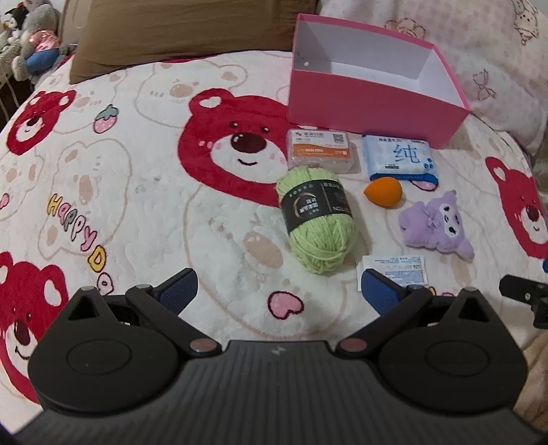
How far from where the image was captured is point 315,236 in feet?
0.789

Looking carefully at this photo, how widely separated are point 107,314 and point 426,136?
0.449 metres

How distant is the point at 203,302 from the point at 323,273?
136 millimetres

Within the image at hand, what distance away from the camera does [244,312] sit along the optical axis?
24.8 centimetres

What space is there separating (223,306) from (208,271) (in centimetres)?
4.4

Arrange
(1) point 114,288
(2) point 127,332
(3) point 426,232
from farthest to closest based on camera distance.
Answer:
(3) point 426,232 > (1) point 114,288 > (2) point 127,332

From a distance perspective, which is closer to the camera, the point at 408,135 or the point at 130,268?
the point at 130,268

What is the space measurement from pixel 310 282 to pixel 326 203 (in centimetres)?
9.2

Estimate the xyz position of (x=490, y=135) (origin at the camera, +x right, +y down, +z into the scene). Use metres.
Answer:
(0.479, -0.171, 0.404)

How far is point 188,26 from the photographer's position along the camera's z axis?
408 mm

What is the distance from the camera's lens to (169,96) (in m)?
0.414

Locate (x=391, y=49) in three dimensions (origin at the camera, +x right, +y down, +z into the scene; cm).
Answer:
(22.8, -32.3, 39.9)

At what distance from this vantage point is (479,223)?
1.034 feet

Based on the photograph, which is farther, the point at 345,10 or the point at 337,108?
the point at 345,10

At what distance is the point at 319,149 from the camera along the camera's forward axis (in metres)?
0.334

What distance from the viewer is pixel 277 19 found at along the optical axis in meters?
0.404

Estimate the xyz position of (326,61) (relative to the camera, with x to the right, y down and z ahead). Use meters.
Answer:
(0.103, -0.313, 0.461)

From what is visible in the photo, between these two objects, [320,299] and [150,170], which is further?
[150,170]

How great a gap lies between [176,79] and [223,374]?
0.522 m

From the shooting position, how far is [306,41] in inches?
16.57

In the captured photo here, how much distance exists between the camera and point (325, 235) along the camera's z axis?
0.787 ft

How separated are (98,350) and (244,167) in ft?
1.031

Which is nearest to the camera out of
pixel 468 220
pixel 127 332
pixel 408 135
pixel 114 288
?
pixel 127 332
